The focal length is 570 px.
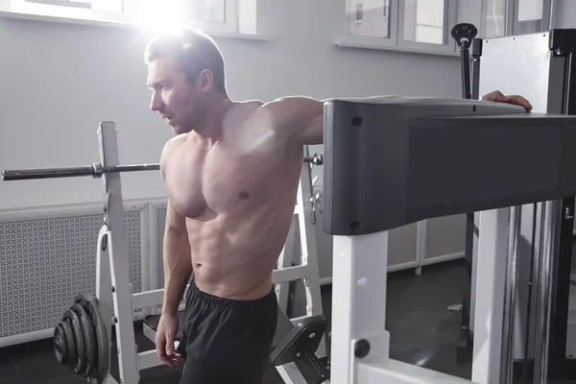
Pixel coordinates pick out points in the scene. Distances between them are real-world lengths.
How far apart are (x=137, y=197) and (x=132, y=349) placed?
111 cm

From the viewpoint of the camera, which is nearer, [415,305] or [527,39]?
[527,39]

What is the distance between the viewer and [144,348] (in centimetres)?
268

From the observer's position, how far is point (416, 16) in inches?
168

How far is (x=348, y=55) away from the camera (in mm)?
3619

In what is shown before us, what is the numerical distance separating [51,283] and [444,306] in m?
2.10

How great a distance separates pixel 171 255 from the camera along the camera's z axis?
5.04 ft

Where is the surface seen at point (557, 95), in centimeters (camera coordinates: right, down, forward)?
(104, -37, 221)

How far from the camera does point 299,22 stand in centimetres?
335

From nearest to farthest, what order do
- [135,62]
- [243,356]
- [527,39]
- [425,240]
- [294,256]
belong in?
[243,356] → [527,39] → [135,62] → [294,256] → [425,240]

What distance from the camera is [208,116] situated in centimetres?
139

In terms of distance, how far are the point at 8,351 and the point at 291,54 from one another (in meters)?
2.13

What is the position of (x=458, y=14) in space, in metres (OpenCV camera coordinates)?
(1.30, -1.35, 4.38)

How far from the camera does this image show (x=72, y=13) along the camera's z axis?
9.00 ft

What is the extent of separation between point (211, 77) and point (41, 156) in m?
1.57

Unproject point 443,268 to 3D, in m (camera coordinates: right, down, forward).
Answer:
(1.11, 0.54, 4.09)

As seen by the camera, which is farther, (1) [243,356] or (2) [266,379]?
(2) [266,379]

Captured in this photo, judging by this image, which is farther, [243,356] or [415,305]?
[415,305]

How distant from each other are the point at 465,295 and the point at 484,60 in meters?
1.10

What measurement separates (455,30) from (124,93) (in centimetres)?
158

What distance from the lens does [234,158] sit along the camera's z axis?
4.40 feet

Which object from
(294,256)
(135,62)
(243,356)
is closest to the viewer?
(243,356)

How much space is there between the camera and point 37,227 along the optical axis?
8.14 feet
